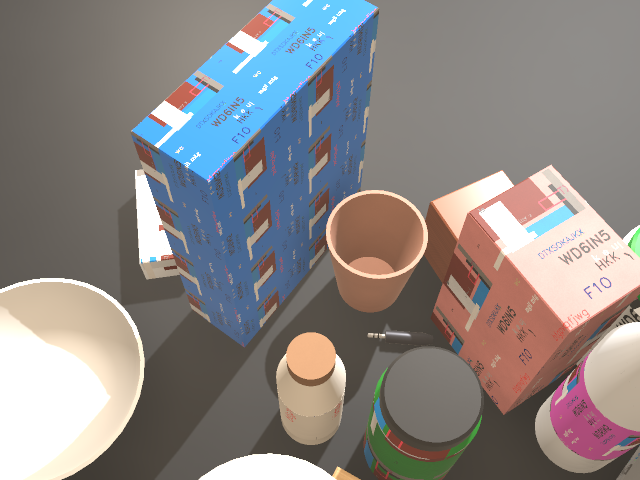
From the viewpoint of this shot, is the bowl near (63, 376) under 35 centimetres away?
no
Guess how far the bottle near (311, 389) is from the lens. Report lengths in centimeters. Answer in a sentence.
The depth is 45.8 centimetres.
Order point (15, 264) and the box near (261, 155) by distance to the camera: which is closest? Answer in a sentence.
The box near (261, 155) is nearer.
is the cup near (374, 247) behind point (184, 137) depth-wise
yes
